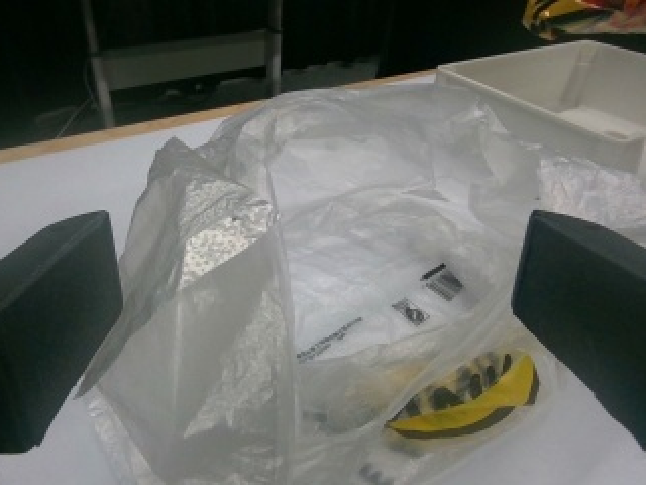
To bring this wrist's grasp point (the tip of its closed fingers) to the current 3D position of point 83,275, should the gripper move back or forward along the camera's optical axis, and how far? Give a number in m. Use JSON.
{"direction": "back", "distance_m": 0.033}

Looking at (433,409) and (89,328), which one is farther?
(433,409)

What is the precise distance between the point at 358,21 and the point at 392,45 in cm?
66.6

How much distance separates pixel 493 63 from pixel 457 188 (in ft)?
0.85

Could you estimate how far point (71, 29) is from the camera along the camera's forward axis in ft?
5.17

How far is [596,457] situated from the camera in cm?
23.4

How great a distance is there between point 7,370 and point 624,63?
28.00 inches

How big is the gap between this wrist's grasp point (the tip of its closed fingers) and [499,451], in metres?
0.18

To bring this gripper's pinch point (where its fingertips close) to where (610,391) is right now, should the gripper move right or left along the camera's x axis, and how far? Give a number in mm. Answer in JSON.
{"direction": "right", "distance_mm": 45}

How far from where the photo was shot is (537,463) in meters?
0.23

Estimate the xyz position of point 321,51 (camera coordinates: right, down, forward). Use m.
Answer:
(-0.009, -0.974, 2.237)

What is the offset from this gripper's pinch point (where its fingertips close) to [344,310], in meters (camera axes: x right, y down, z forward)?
(0.012, 0.042, 0.177)

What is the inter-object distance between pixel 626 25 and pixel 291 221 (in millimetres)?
341

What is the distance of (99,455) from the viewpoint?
202mm

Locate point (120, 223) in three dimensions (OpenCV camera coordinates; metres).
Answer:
(-0.163, -0.015, 0.339)

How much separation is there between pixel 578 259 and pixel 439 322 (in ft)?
0.72

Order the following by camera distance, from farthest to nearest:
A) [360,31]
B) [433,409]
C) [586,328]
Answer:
[360,31] → [433,409] → [586,328]

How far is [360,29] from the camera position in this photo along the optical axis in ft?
7.38

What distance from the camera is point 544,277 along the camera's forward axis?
8.7cm

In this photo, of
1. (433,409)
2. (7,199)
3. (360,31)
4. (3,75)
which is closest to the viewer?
(433,409)

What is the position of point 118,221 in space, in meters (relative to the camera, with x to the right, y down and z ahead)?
(-0.166, -0.017, 0.341)

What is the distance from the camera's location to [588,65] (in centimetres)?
60.8

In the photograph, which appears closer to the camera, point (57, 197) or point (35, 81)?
point (57, 197)

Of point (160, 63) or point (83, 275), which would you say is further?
point (160, 63)

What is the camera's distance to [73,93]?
1.73m

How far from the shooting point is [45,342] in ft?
0.22

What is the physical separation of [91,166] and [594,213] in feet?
1.30
